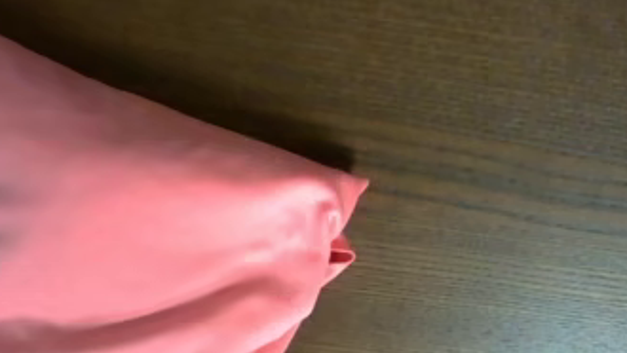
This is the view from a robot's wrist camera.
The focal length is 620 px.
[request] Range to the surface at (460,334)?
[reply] Estimated at 0.254 m.
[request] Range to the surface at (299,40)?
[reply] Estimated at 0.237 m.
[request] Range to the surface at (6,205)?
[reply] Estimated at 0.209 m.
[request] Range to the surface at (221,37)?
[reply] Estimated at 0.239 m.
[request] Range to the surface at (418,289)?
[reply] Estimated at 0.251 m.
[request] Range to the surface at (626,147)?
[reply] Estimated at 0.233 m.
